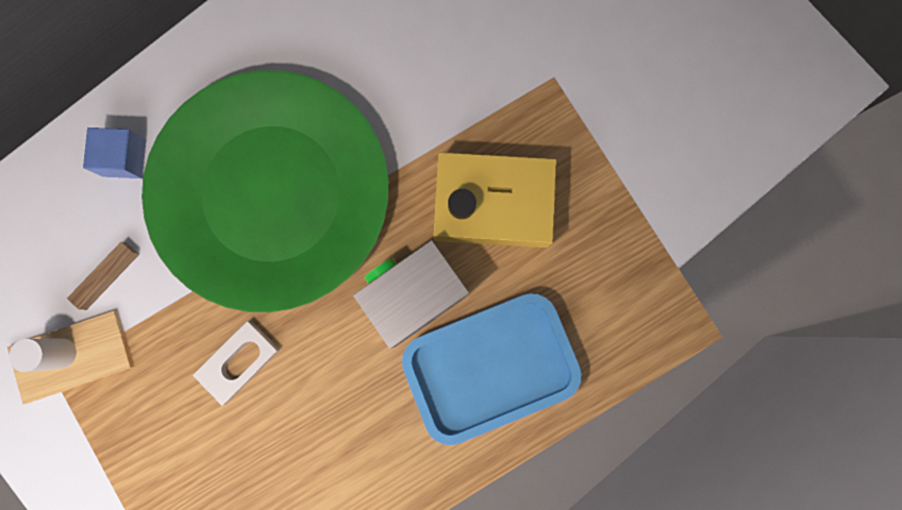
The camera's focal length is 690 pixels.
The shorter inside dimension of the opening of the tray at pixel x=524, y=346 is 9 cm.
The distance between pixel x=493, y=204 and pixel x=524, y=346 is 14 cm.
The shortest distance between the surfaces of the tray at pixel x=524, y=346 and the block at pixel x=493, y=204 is 5 cm.
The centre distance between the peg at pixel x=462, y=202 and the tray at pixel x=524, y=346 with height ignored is 16 cm.
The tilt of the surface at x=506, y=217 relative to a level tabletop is 0 deg.
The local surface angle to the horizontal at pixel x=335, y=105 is 26 deg.
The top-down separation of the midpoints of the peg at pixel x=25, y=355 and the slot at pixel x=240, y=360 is 18 cm.
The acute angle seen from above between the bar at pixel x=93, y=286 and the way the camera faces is 43 deg.
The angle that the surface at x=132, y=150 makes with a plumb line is 0 deg.
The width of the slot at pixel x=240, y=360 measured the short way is 2 cm.
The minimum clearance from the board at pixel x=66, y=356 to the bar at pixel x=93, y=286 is 1 cm.
